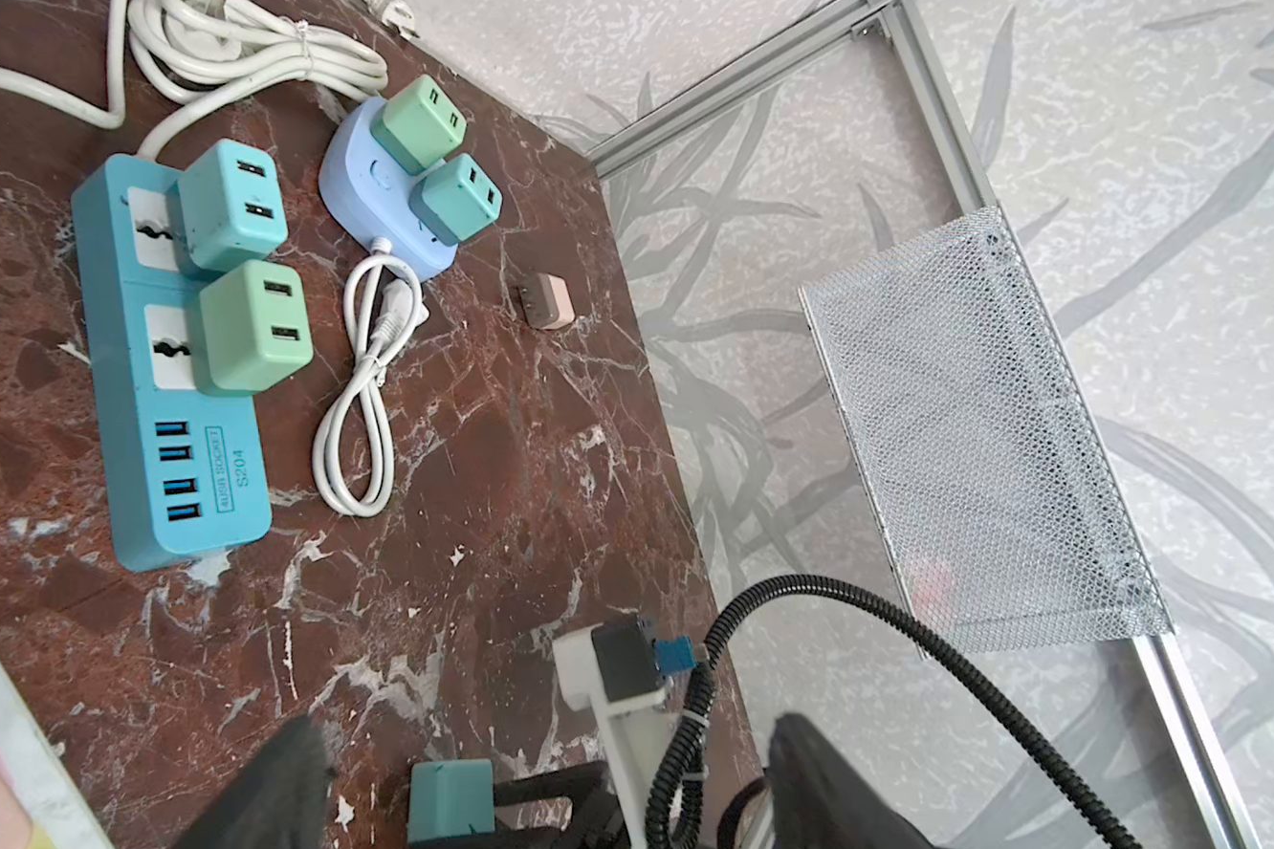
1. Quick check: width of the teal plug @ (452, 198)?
approx. 5.0 centimeters
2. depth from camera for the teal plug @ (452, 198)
approx. 41.3 centimeters
